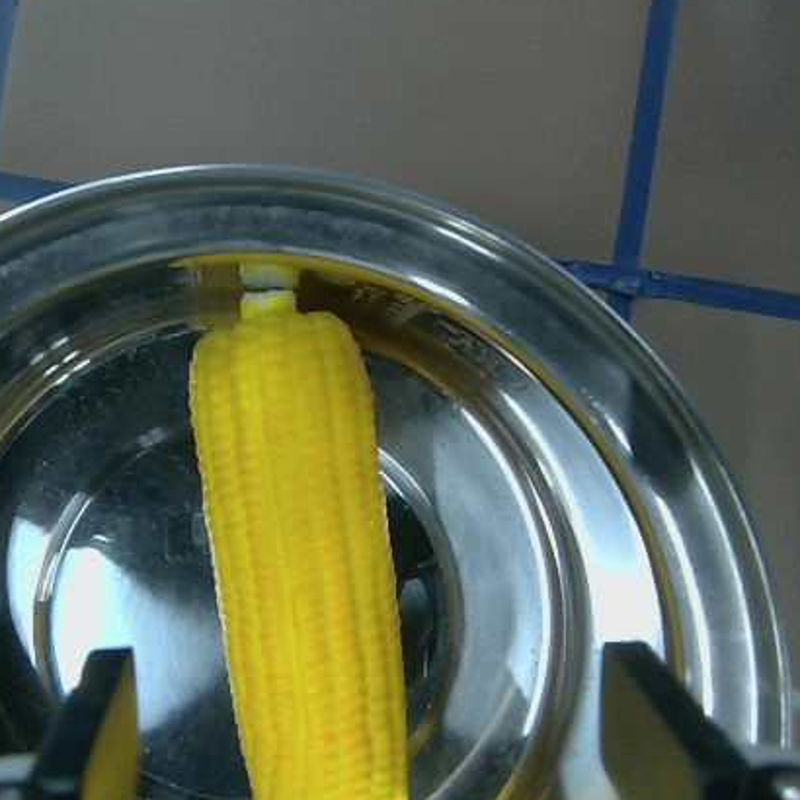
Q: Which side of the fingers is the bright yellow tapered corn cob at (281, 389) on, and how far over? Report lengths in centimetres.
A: 1.6 centimetres left.
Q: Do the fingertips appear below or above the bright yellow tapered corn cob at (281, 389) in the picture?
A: Below.
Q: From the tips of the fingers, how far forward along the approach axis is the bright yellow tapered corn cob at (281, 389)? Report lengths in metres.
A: About 0.071 metres.
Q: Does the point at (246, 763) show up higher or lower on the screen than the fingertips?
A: Lower.
